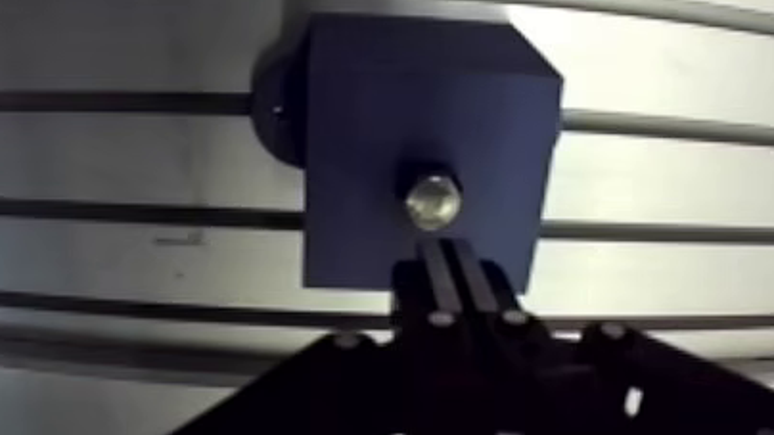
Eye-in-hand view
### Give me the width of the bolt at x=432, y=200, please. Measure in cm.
1.6 centimeters.

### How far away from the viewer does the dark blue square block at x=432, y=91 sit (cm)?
20.5 centimeters.

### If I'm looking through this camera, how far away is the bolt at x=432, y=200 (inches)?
8.3 inches.

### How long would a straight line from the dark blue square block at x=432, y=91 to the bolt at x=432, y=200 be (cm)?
3.1 centimeters.

